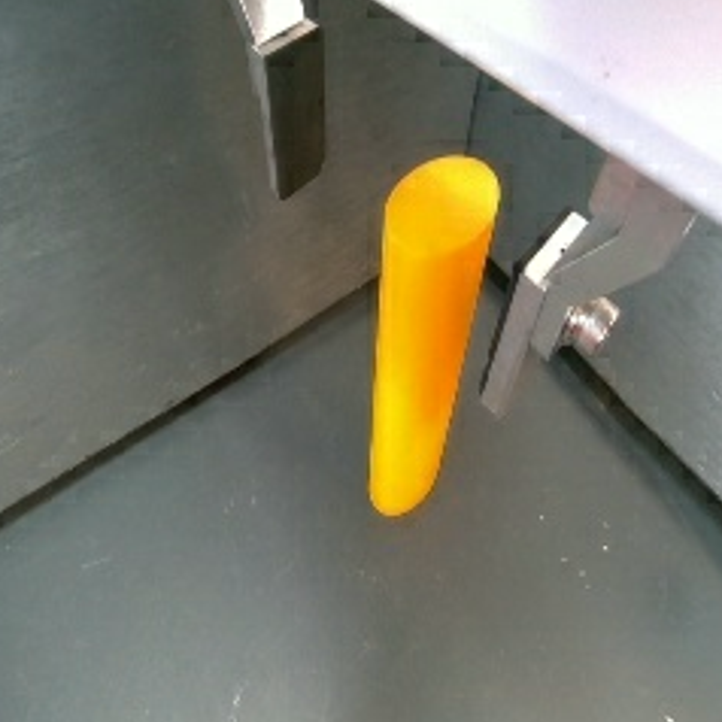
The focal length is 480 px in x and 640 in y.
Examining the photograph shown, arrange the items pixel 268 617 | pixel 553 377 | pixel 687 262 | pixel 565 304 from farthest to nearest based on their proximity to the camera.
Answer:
pixel 553 377 → pixel 687 262 → pixel 268 617 → pixel 565 304

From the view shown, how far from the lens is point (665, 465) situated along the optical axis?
0.646 ft

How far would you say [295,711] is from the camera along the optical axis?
0.496ft

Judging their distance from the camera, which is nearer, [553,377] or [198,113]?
[198,113]

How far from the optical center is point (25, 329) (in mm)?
171

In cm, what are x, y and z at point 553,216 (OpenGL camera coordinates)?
(9.1, 5.1, -22.3)

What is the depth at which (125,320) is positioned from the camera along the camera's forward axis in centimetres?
18.6

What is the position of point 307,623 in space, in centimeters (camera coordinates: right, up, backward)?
(-1.8, -6.8, -16.4)

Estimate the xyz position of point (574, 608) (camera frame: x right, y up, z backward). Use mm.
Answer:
(76, -66, -169)

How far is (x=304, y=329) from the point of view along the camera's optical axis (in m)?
0.23

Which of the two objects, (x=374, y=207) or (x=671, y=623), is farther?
(x=374, y=207)

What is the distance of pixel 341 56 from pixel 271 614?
0.18m

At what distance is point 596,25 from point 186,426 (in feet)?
0.59

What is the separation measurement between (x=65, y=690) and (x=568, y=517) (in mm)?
184

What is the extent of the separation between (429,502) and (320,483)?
0.143ft

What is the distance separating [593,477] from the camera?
194 millimetres

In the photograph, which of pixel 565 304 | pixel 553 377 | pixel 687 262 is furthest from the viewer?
pixel 553 377

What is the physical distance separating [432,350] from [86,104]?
14.8cm

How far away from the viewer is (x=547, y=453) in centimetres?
19.9

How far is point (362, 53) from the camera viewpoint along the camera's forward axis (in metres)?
0.22

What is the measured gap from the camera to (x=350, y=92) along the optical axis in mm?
221

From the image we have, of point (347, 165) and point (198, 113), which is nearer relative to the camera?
point (198, 113)

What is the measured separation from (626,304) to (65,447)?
0.759 feet
